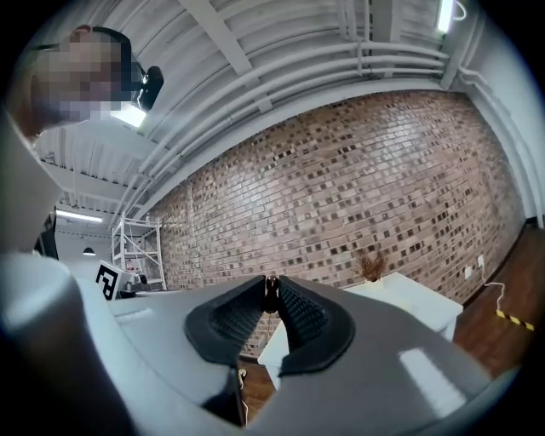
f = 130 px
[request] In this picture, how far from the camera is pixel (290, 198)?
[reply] About 39.7 in
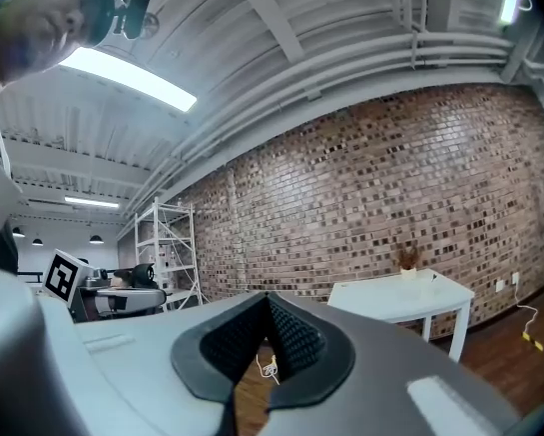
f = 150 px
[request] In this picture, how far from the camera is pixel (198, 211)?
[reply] About 85.4 in
